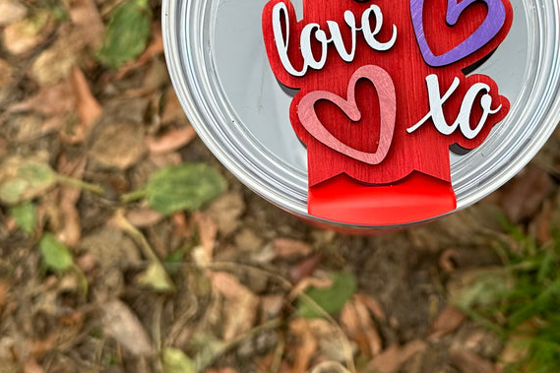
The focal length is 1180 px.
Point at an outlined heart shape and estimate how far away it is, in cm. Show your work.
Pixel: (353, 114)
Edge pixels: (302, 124), (395, 104)
Span in pixels = √((395 - 302)² + (124 - 104)²) = 95 px
True span ≈ 2.2 cm
Depth = focal length · true span / span in pixels = 1180 · 2.2 / 95 = 27.3 cm
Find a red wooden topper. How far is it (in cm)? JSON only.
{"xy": [382, 35], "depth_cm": 28.7}
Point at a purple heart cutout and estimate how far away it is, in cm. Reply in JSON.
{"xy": [453, 18], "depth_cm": 28.4}
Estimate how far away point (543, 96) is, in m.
0.308
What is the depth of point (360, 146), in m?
0.285
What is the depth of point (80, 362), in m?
0.370
